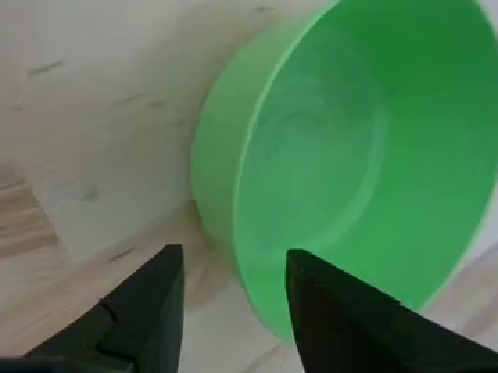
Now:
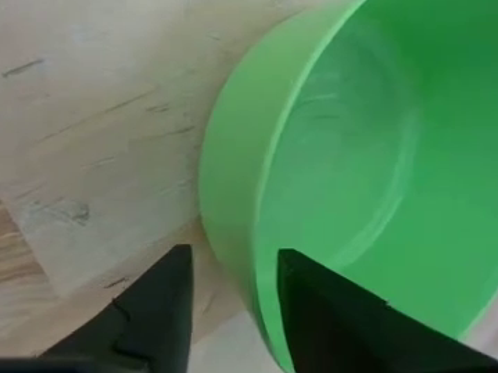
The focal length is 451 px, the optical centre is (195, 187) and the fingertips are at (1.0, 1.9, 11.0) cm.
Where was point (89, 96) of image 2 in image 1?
[99, 92]
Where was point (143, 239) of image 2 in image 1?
[144, 218]
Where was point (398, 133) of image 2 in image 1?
[370, 130]
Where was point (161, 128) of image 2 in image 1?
[160, 121]
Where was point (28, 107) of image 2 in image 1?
[48, 101]
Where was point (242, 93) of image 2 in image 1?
[227, 90]
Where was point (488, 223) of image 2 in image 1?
[446, 208]
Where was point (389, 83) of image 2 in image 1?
[357, 86]
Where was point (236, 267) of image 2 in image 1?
[226, 246]
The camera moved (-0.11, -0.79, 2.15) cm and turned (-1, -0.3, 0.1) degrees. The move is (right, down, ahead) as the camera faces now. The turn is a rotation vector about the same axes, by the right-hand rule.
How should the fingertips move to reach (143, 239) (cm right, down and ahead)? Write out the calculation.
Match in image 1: (144, 218)
Lens distortion: small
Without the rotation = (144, 218) rotated by (1, 0.3, -0.1) degrees = (146, 210)
Disparity in y = 210 - 239 = -29 px
Pixels from centre = 210 - 187 = 23 px
Depth = (focal length · move down - pixels from centre · move ahead) / disparity = (451 · (-0.79) - 23 · 2.15) / (-29) = (-356.29 - 49.45) / (-29) = -405.74 / (-29) = 14.0 cm
Right of the camera = (x - centre x) · depth / focal length = (143 - 195) · 14.0 / 451 = -1.6 cm
Down from the camera = (y - centre y) · depth / focal length = (239 - 187) · 14.0 / 451 = 1.6 cm
From the fingertips = (right, down, depth) - fingertips = (-1.6, 1.6, 14.0) - (1.0, 1.9, 11.0) = (-2.6, -0.3, 3.0) cm
If I closed now, would that point be between the fingertips? no
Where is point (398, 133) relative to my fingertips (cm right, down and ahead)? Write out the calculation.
Match in image 1: (370, 130)
Lens distortion: small
Without the rotation = (370, 130) rotated by (1, 0.3, -0.1) degrees = (373, 122)
Disparity in x = 373 - 398 = -25 px
Pixels from centre = 373 - 195 = 178 px
Depth = (focal length · move right - pixels from centre · move ahead) / disparity = (451 · (-0.11) - 178 · 2.15) / (-25) = (-49.61 - 382.7) / (-25) = -432.31 / (-25) = 17.3 cm
Right of the camera = (x - centre x) · depth / focal length = (398 - 195) · 17.3 / 451 = 7.8 cm
Down from the camera = (y - centre y) · depth / focal length = (133 - 187) · 17.3 / 451 = -2.1 cm
From the fingertips = (right, down, depth) - fingertips = (7.8, -2.1, 17.3) - (1.0, 1.9, 11.0) = (6.8, -4.0, 6.3) cm
If I closed now, would that point be between the fingertips? no
